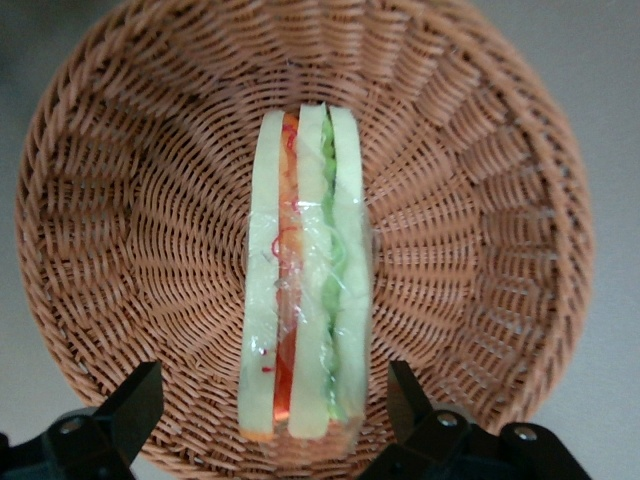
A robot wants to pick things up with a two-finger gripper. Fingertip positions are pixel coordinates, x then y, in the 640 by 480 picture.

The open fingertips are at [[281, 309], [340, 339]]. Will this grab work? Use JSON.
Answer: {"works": false, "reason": "too_narrow"}

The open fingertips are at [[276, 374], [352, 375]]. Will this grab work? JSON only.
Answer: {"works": false, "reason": "too_narrow"}

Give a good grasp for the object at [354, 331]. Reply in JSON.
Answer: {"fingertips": [[226, 325], [405, 301]]}

